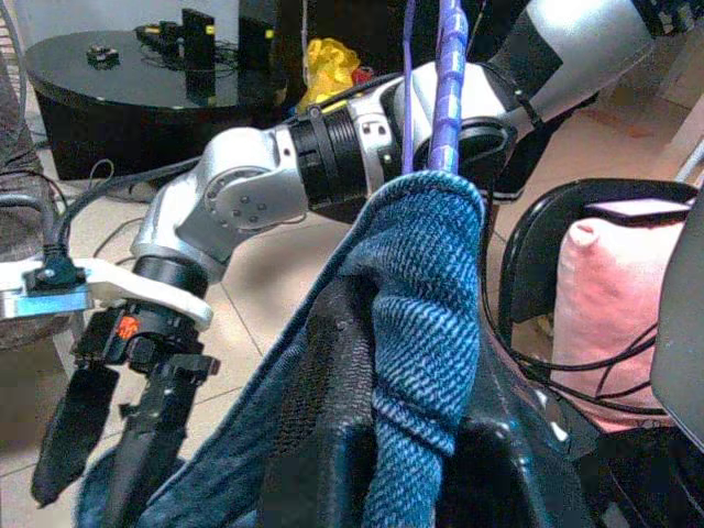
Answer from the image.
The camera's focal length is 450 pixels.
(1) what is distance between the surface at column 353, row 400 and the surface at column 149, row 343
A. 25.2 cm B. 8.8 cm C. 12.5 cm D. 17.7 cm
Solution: A. 25.2 cm
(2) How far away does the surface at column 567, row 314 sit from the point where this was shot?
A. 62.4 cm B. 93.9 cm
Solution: A. 62.4 cm
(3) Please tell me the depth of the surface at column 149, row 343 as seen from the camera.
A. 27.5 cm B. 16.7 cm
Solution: A. 27.5 cm
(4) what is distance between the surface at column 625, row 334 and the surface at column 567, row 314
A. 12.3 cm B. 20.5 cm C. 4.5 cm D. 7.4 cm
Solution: D. 7.4 cm
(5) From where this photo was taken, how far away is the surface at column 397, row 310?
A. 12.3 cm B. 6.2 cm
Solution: B. 6.2 cm
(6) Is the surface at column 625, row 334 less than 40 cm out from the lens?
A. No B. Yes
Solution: A. No
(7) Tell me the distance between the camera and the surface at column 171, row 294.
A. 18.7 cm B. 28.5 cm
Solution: B. 28.5 cm
